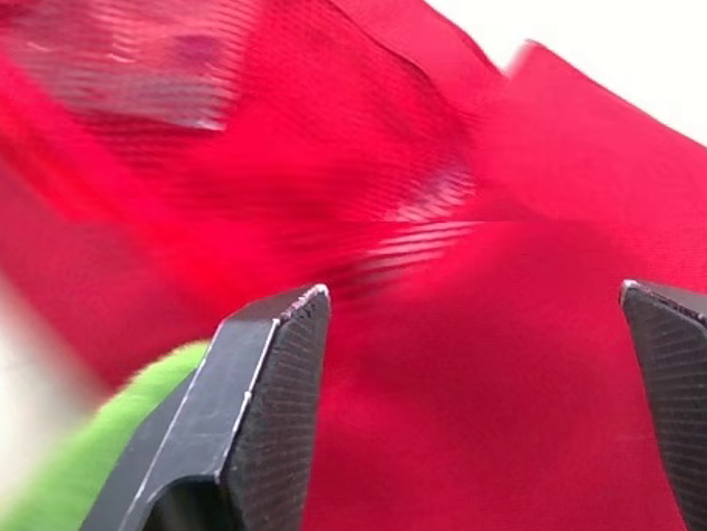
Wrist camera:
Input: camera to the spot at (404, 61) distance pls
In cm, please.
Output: 19.9 cm
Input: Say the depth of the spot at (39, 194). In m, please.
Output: 0.167 m
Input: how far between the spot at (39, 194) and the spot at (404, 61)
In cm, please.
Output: 11.6 cm
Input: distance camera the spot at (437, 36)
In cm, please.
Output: 21.5 cm
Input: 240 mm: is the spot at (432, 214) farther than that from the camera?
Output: nope
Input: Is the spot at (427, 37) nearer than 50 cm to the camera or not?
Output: yep
